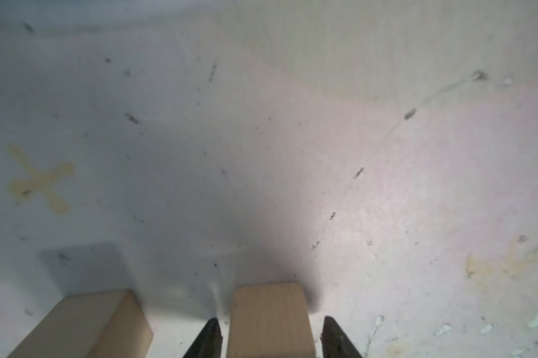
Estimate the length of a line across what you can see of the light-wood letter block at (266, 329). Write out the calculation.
Actual span ≈ 2.8 cm
Opposite edges: (229, 329), (311, 329)
Apparent span = 311 − 229 = 82 px
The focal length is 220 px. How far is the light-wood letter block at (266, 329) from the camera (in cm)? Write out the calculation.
Distance from the camera = focal length × actual span / apparent span = 220 × 2.8 / 82 = 7.5 cm
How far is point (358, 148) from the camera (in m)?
0.070
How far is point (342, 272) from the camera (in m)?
0.090
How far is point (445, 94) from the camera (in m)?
0.065
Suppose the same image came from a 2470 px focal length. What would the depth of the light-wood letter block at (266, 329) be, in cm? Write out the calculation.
Distance from the camera = focal length × actual span / apparent span = 2470 × 2.8 / 82 = 84.3 cm
